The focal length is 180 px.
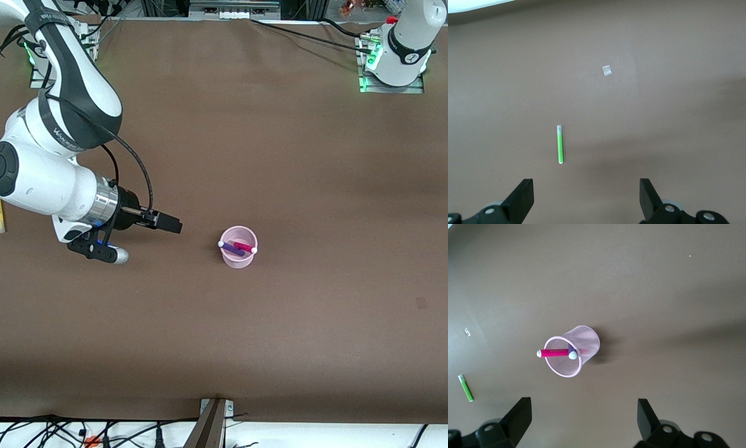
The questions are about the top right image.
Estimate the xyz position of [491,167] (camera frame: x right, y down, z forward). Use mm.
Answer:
(-393, 196, 654)

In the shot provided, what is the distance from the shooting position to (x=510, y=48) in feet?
2.004

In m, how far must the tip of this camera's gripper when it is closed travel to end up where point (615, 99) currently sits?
0.444

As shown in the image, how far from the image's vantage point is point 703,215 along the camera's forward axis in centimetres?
9.7

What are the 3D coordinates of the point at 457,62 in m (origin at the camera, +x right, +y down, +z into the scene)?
(-0.499, -0.185, 0.634)

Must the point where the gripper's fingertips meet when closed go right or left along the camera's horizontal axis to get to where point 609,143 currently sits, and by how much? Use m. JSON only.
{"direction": "right", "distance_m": 0.047}

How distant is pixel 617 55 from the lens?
57.8 centimetres

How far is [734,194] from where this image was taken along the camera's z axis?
1.883 ft

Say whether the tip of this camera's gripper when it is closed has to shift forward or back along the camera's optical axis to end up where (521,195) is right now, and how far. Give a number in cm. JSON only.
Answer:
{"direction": "back", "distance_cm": 3.6}

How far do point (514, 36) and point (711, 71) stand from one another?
2.129ft

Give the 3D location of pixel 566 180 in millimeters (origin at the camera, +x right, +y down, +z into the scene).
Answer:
(-112, 233, 628)

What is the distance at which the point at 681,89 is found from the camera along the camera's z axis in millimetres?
566

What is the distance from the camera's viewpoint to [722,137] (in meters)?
0.564

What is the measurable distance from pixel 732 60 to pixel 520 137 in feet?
2.393

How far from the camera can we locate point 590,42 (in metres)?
0.583

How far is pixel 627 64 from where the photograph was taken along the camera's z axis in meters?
0.577

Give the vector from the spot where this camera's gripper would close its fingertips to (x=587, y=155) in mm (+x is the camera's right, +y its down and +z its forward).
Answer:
(-29, 77, 449)

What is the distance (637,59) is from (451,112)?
0.685 meters

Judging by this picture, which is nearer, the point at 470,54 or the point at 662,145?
the point at 662,145

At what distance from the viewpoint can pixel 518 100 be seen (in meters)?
0.623

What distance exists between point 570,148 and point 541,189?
18.8cm

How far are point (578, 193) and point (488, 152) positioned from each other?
0.357 meters

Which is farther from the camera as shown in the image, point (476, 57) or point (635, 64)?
point (476, 57)

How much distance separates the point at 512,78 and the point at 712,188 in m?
0.761

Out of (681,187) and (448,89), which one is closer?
(681,187)
